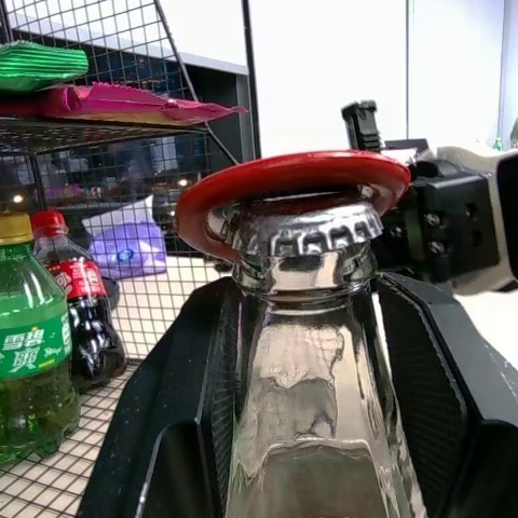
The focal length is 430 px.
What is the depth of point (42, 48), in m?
0.17
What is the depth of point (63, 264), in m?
0.35
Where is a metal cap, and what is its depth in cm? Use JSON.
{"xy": [286, 229], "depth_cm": 7.5}
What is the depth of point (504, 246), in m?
0.14
